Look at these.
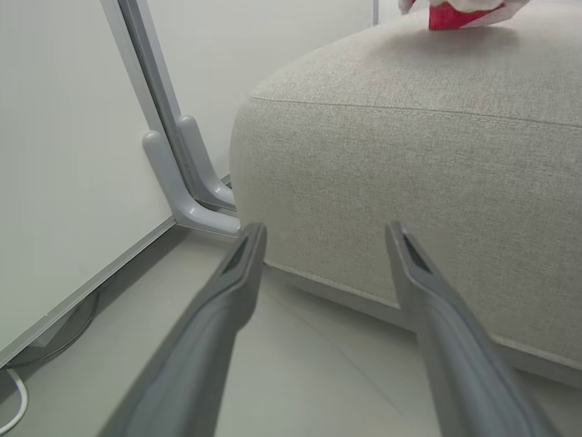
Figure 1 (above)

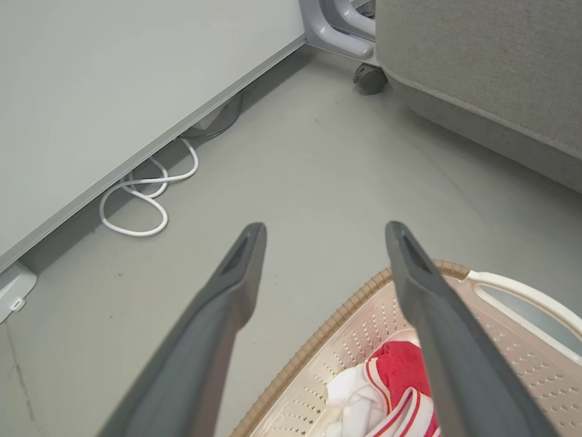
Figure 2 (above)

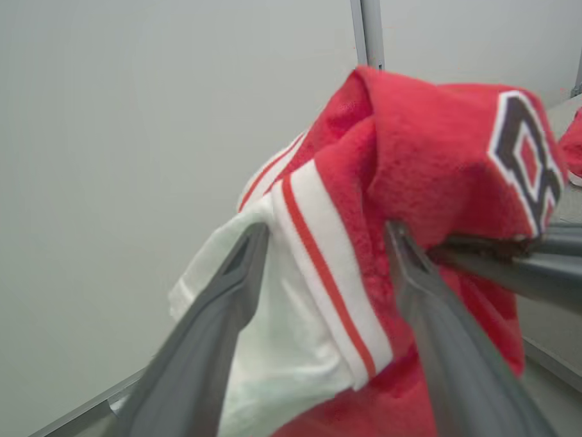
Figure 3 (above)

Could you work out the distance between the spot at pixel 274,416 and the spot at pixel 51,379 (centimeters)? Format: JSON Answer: {"value_cm": 70.5}
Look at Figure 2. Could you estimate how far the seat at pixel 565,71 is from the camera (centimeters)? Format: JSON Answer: {"value_cm": 25.5}
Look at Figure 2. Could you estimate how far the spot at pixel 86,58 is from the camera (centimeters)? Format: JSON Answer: {"value_cm": 42.4}
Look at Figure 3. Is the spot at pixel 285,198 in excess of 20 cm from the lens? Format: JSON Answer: {"value": false}
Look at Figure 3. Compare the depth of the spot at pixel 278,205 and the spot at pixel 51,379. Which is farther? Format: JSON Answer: {"value": "spot at pixel 51,379"}
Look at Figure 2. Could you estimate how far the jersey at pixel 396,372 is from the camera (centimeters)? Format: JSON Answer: {"value_cm": 30.8}
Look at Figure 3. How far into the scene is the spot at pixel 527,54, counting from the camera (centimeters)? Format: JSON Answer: {"value_cm": 90.9}
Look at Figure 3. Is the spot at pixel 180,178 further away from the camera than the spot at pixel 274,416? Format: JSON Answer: {"value": true}
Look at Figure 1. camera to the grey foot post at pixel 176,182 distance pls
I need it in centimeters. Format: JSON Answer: {"value_cm": 62.3}
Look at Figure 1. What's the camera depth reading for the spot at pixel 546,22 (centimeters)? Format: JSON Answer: {"value_cm": 29.2}
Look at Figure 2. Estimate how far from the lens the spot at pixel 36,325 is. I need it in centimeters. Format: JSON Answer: {"value_cm": 50.9}
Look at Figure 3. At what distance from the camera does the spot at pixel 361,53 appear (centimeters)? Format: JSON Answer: {"value_cm": 66.4}
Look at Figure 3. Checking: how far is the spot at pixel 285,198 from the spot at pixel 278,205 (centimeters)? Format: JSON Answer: {"value_cm": 0.3}
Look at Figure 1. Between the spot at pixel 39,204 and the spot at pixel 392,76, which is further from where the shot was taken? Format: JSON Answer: {"value": "spot at pixel 39,204"}
